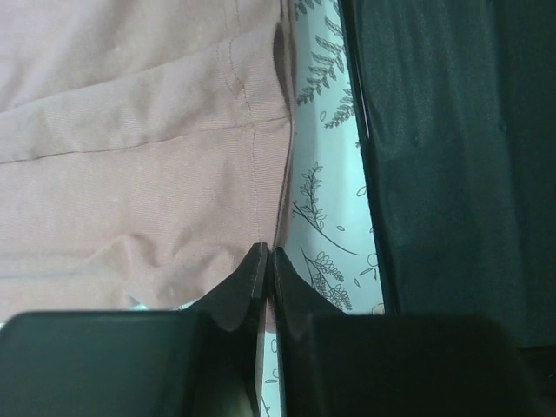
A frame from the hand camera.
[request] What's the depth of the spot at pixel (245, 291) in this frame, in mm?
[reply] Close to 92 mm.
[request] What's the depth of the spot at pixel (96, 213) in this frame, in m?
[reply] It's roughly 0.190 m from the lens.
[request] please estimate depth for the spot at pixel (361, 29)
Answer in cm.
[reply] The camera is 16.4 cm from the spot at pixel (361, 29).
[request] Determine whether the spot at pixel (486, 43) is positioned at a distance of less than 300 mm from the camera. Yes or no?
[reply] Yes.
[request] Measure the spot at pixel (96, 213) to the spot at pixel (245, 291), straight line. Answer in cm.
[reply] It comes to 13.5 cm.
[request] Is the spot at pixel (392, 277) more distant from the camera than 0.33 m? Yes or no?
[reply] No.
